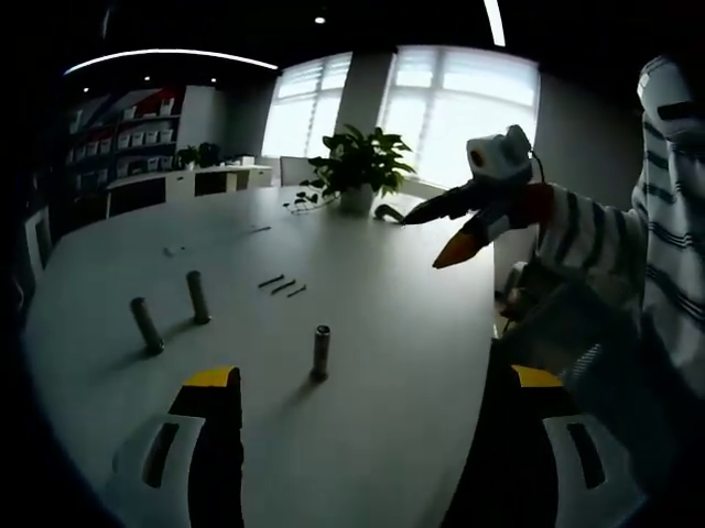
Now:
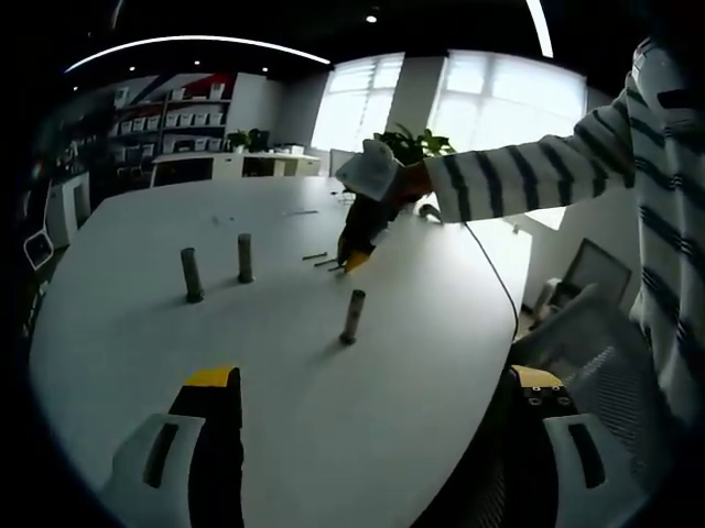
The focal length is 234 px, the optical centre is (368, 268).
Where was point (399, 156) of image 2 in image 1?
[350, 158]
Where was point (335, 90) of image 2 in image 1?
[283, 96]
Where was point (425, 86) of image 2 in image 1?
[374, 84]
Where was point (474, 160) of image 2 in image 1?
moved
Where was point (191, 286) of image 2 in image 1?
[148, 337]
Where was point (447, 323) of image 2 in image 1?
[421, 336]
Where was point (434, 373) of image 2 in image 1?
[416, 395]
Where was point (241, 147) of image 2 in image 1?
[192, 164]
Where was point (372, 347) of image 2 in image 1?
[346, 378]
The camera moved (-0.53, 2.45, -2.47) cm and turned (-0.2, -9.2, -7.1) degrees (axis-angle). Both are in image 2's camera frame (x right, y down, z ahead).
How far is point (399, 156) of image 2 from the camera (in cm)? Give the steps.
In image 1: (350, 158)
Lens distortion: too large to triangulate
Depth ≈ 83.3 cm
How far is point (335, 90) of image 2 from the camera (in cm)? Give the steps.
In image 1: (283, 96)
Lens distortion: too large to triangulate
Depth ≈ 323.5 cm
